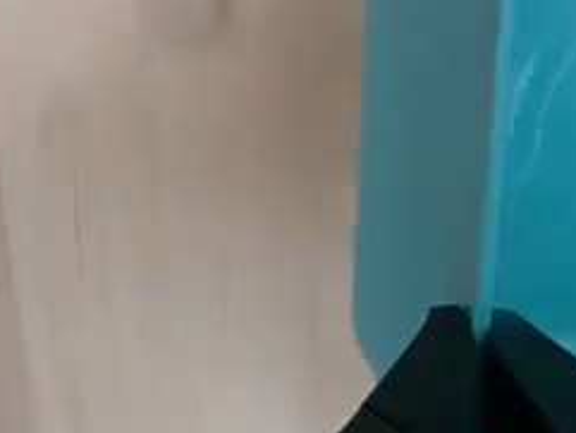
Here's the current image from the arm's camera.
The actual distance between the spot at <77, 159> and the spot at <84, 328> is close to 55 mm.
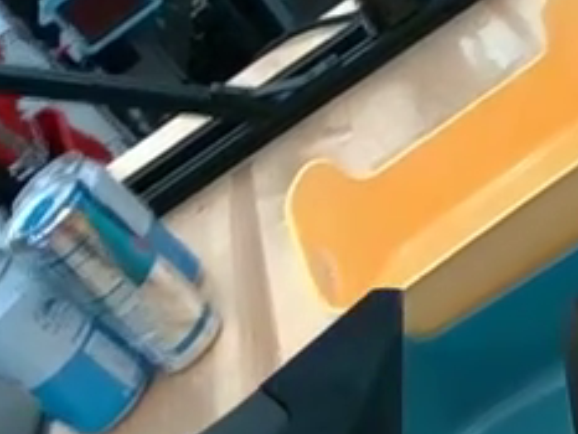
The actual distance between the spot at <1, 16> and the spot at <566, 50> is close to 1973 mm.
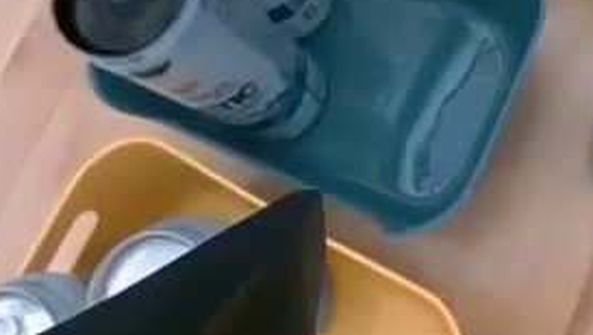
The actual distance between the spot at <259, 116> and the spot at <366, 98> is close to 71 mm.
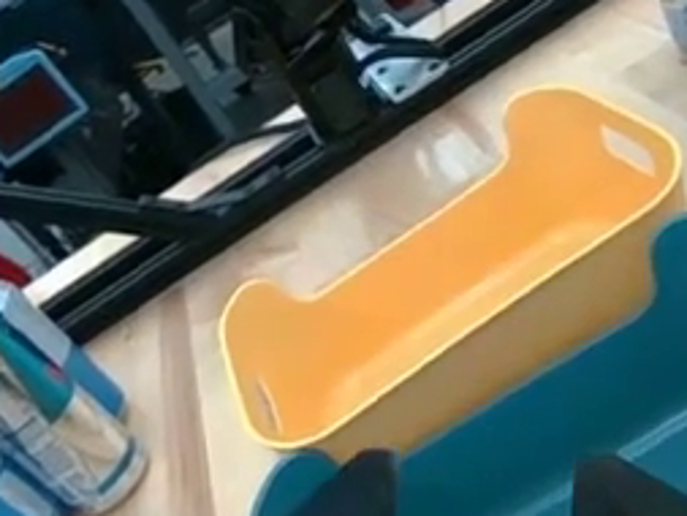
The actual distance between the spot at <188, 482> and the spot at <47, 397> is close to 88 mm.
